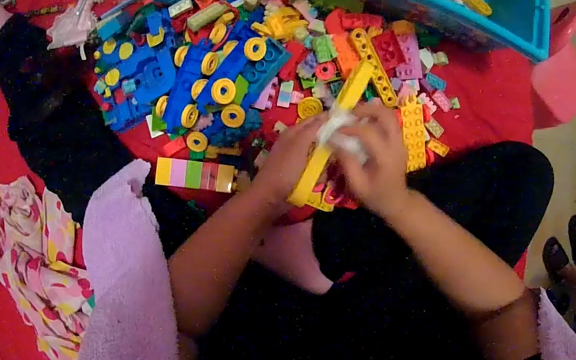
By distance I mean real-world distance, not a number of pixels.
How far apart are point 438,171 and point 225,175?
0.972ft

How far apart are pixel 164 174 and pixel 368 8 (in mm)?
327

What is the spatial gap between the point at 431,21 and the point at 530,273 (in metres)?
1.417

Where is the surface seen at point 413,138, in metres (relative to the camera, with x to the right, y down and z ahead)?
(0.167, -0.057, 0.392)

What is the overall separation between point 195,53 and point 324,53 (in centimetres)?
15.9

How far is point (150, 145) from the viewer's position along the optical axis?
15.58 inches

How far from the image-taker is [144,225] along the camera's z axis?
0.313 metres

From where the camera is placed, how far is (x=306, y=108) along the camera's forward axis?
403mm

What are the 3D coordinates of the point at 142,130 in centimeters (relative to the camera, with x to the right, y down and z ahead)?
(-20.6, -6.8, 39.5)

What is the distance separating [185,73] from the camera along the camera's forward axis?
347mm

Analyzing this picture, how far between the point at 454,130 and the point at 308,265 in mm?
296

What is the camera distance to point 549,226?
1.114 metres

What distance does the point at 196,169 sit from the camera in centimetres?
36.0

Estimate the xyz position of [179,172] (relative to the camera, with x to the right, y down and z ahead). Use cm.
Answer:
(-12.9, -0.9, 35.4)

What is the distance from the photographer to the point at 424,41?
389 mm

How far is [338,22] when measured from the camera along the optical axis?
1.164ft

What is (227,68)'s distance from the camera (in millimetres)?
341
